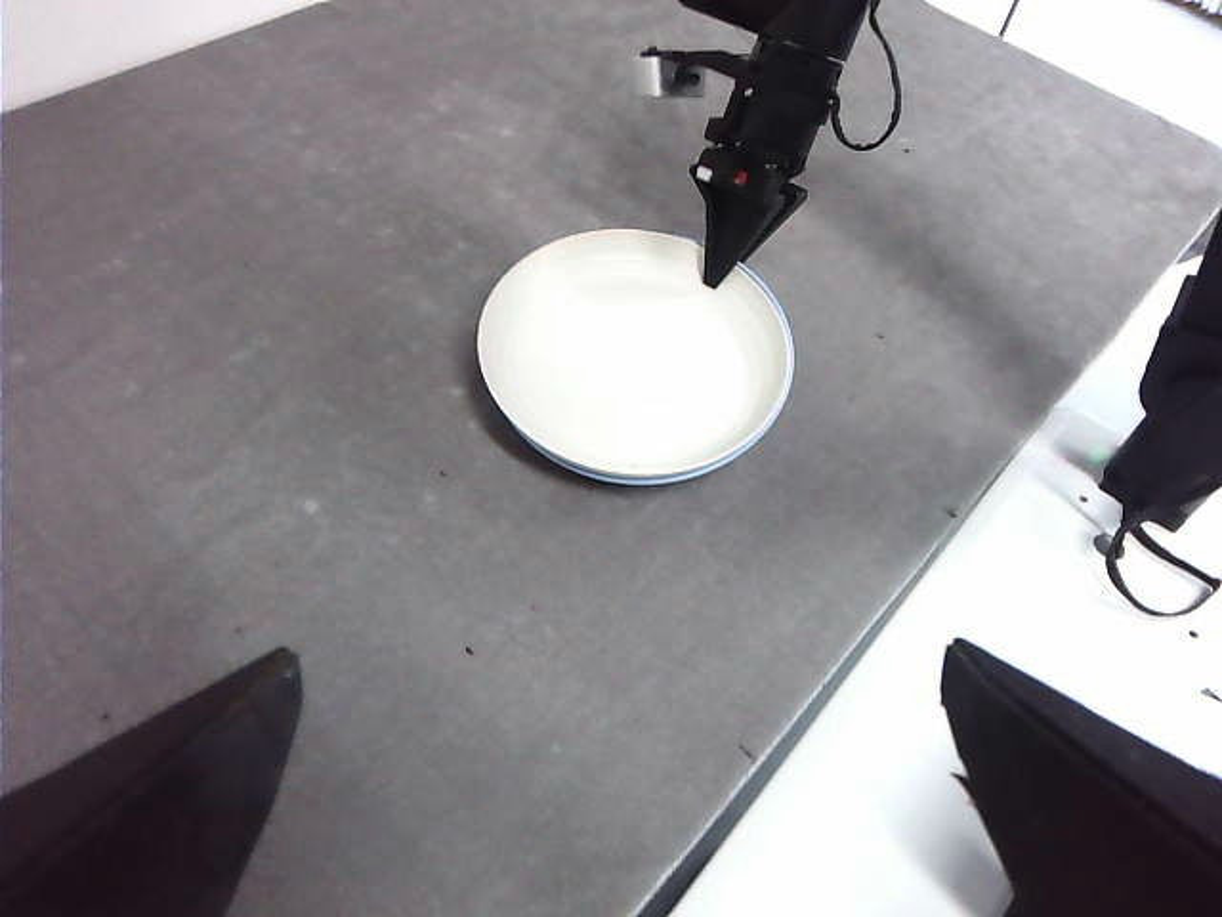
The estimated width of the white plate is 8 in.
